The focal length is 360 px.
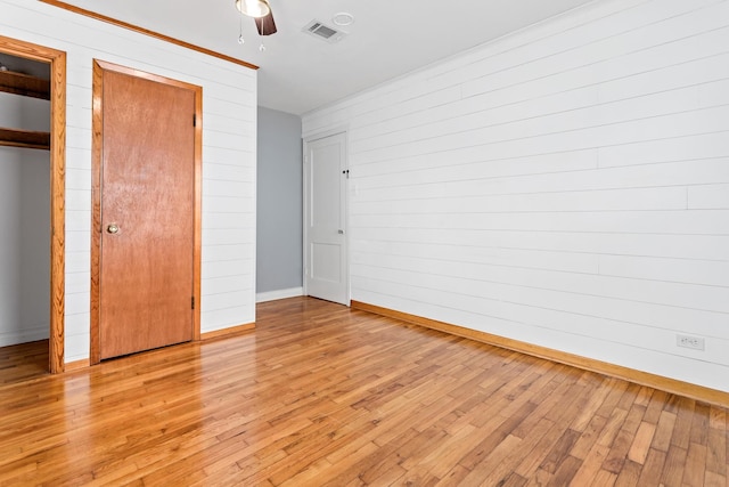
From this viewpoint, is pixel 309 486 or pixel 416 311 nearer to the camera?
pixel 309 486

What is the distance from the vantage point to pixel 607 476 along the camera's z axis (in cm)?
164

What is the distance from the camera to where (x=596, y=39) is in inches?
106

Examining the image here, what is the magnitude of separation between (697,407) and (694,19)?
246 cm

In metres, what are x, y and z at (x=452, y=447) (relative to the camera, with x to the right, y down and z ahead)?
(0.45, 1.05, 1.83)

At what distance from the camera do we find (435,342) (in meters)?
3.41

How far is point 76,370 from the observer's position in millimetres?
2750

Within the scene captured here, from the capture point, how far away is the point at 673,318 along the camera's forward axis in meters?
2.41

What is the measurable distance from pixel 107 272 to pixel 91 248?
22 cm

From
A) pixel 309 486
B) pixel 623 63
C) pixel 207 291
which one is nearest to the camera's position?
pixel 309 486

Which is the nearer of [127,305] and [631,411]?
[631,411]

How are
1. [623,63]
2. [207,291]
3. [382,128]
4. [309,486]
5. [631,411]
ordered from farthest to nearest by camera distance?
[382,128] → [207,291] → [623,63] → [631,411] → [309,486]

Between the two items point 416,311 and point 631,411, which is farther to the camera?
point 416,311

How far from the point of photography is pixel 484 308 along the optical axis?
342 centimetres

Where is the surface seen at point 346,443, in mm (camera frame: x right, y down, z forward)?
(-92, 1036, 1854)

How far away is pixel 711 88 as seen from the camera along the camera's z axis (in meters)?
2.26

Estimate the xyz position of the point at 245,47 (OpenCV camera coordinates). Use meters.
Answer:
(-1.12, -1.85, 3.37)

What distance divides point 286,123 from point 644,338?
192 inches

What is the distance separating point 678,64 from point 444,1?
1.64 meters

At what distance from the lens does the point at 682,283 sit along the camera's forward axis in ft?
7.80

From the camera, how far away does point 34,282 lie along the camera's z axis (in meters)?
3.39

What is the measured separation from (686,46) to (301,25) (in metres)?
2.76

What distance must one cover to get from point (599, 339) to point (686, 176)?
1.27 metres
